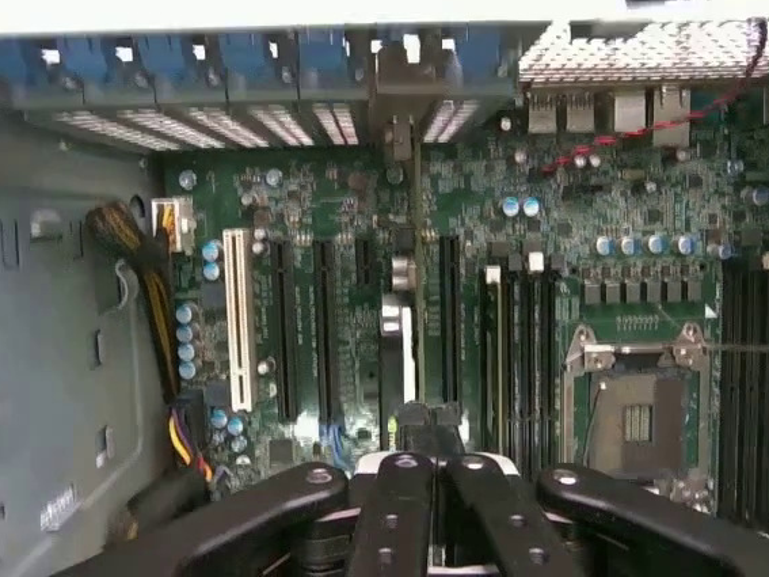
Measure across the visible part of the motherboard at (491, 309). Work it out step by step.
Physical size ≈ 27.2 cm
Opposite edges: (178, 321), (725, 301)
Size in pixels = √((725 − 178)² + (321 − 301)²) = 547 px
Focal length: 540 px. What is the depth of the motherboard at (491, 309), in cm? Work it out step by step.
Depth = focal length × physical size / size in pixels = 540 × 27.2 / 547 = 26.9 cm
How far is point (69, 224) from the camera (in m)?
0.189
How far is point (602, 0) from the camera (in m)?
0.111
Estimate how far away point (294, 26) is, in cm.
11.1
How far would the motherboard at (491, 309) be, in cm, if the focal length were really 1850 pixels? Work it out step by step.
Depth = focal length × physical size / size in pixels = 1850 × 27.2 / 547 = 92.0 cm
